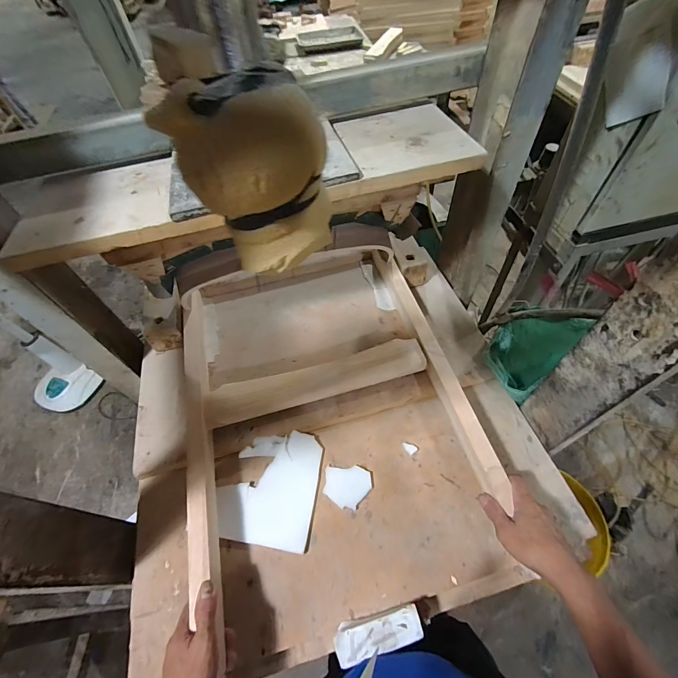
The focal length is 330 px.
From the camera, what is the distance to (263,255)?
145 mm

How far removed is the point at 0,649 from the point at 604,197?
1.517 meters

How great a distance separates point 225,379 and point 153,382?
158mm

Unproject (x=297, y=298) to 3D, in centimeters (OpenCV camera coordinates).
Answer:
(-10.8, -10.5, 86.0)

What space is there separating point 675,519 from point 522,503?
1.341m

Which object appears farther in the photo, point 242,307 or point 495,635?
point 495,635

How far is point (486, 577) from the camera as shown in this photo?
533 millimetres

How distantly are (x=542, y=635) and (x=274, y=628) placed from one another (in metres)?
1.090

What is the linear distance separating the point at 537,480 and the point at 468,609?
92.3 centimetres

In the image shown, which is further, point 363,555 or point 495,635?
point 495,635

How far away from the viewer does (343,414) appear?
66.2cm

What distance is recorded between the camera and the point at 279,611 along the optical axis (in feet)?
1.675

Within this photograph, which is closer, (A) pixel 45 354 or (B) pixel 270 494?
(B) pixel 270 494

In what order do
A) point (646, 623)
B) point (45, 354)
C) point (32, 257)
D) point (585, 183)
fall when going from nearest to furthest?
1. point (32, 257)
2. point (585, 183)
3. point (646, 623)
4. point (45, 354)

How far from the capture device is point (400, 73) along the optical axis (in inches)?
20.44

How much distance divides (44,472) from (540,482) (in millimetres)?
1954

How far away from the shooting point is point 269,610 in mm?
512

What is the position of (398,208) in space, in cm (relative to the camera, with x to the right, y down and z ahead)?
(11.2, -24.6, 62.4)

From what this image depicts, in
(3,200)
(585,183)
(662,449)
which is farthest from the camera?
(662,449)

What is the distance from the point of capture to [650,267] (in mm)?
371

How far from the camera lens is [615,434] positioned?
4.685 ft

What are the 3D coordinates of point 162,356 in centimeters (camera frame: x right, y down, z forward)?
(-40.7, 4.0, 76.3)

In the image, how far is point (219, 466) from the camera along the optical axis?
2.028ft
